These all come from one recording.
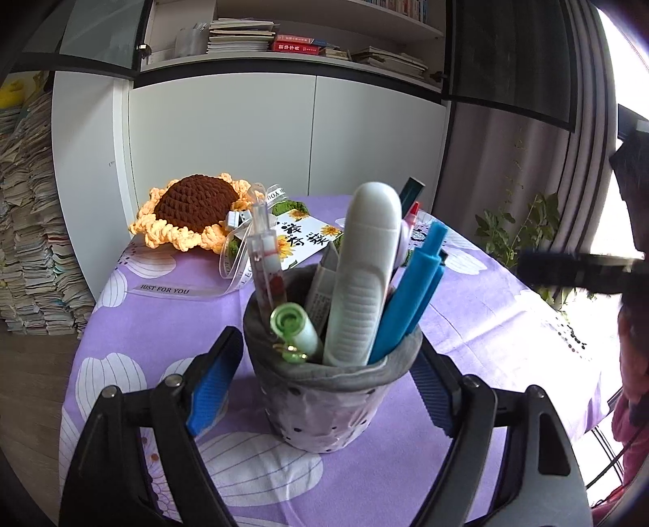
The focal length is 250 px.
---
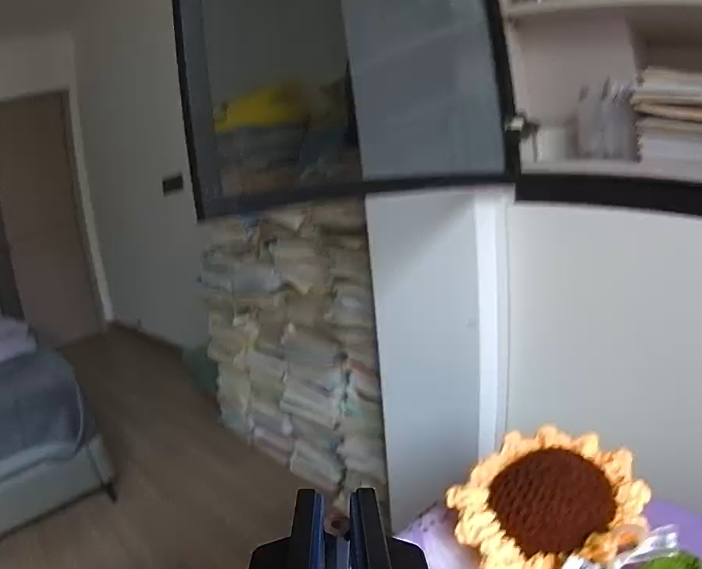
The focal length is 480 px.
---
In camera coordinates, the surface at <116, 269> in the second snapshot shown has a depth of 328.0 cm.
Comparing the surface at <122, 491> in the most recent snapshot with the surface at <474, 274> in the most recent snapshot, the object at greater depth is the surface at <122, 491> in the most recent snapshot.
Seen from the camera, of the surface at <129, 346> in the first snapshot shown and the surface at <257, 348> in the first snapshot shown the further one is the surface at <129, 346> in the first snapshot shown.
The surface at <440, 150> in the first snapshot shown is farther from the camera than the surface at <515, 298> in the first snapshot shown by 53.8 cm.
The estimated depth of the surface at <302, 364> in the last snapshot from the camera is 128.8 cm.
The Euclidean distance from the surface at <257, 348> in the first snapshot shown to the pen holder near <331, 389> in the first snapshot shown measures 3.0 cm.
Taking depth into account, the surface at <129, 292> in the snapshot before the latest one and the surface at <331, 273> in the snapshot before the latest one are 26.0 cm apart.
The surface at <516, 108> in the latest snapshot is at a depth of 69.6 cm.
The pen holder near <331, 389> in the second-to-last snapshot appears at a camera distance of 7.2 cm.
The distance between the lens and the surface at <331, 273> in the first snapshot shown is 9.7 cm.
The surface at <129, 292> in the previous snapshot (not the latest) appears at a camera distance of 21.9 cm.
